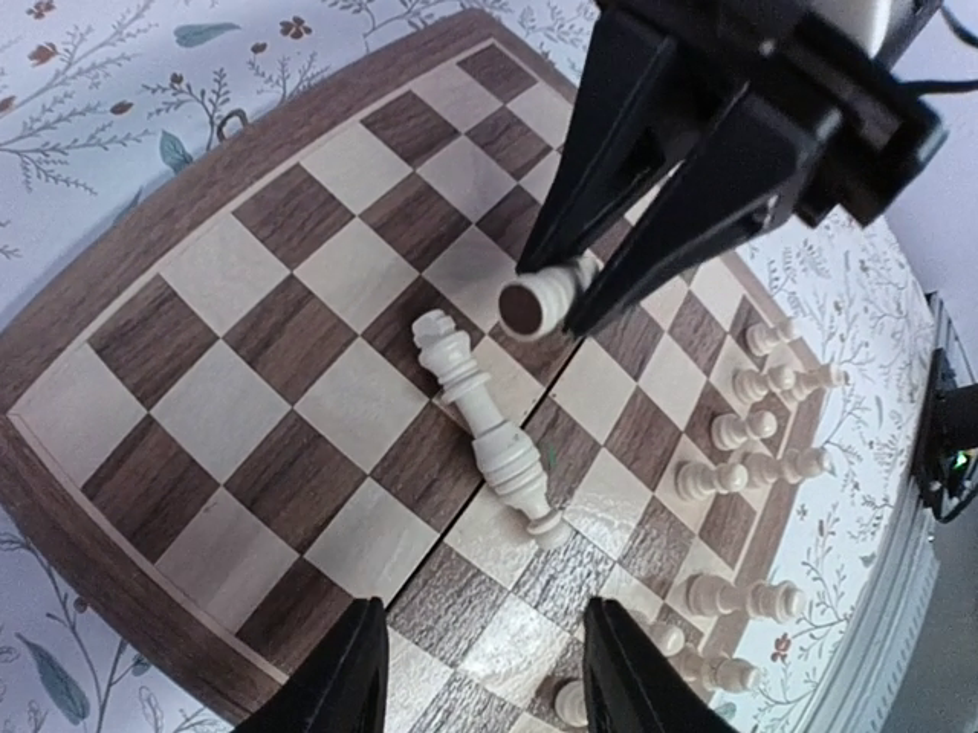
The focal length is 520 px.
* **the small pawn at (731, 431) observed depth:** 19.9 cm
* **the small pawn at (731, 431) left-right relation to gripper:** Right
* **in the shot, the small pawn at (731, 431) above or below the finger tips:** Above
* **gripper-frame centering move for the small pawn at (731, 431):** 10.2 cm to the right, then 2.6 cm down
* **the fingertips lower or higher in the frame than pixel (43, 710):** Higher
